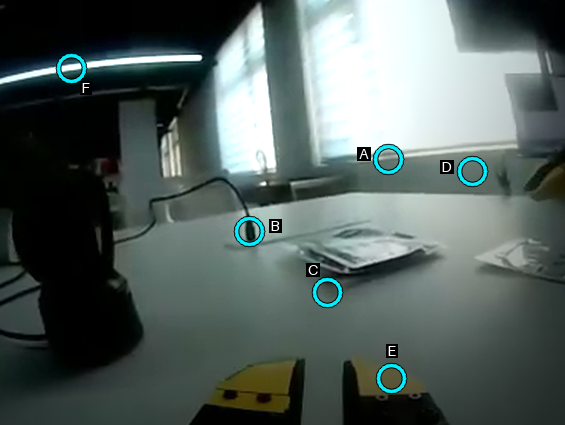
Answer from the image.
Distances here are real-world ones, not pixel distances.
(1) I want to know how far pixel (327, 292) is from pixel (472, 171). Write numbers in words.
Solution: one hundred thirty-three centimetres
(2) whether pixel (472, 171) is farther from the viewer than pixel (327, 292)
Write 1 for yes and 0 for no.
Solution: 1
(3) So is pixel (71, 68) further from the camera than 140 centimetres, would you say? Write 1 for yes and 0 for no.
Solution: 1
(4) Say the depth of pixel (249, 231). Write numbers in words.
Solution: fifty-seven centimetres
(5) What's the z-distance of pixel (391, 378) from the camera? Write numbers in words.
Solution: nine centimetres
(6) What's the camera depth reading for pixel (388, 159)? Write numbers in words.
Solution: one hundred seventy-seven centimetres
